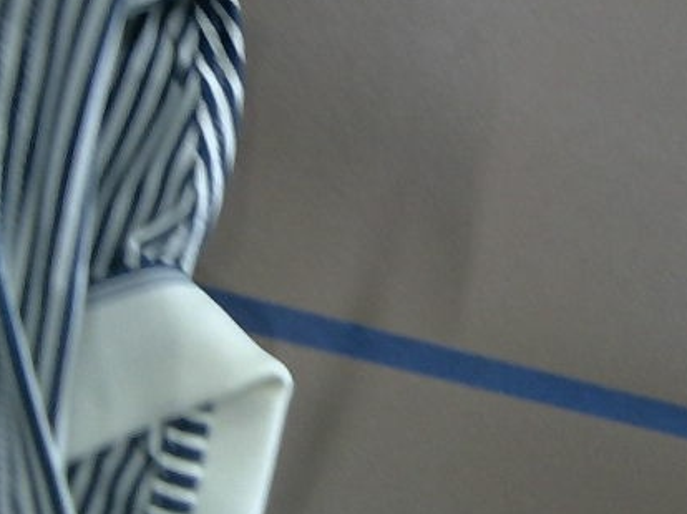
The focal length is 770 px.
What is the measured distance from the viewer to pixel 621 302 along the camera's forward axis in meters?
0.239

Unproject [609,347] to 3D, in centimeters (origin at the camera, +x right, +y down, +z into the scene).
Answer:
(8.4, 2.9, 23.9)

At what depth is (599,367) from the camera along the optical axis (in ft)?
0.783

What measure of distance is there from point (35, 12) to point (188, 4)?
3.7 cm

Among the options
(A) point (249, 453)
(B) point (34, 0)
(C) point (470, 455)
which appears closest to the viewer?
(B) point (34, 0)

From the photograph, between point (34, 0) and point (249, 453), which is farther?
point (249, 453)

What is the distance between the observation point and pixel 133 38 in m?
0.197

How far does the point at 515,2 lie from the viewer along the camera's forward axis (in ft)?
0.745

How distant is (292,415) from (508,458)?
6.7 centimetres

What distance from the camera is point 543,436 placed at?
23.6 cm

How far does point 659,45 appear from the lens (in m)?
0.238

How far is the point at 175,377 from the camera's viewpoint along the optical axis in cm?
19.9

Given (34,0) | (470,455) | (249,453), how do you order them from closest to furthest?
(34,0) → (249,453) → (470,455)

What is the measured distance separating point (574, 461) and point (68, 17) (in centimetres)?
19.1

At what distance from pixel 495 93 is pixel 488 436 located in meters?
0.103

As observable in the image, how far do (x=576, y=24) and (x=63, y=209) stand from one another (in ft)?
0.521

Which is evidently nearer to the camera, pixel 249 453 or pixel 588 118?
pixel 249 453

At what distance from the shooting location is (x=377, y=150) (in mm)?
220

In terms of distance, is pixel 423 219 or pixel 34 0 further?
pixel 423 219

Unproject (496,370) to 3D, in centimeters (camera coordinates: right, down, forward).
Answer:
(4.6, 3.4, 23.1)

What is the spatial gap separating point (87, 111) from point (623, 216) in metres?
0.160

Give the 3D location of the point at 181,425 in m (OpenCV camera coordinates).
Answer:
(-0.042, 0.043, 0.206)

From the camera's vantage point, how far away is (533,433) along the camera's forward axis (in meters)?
0.235
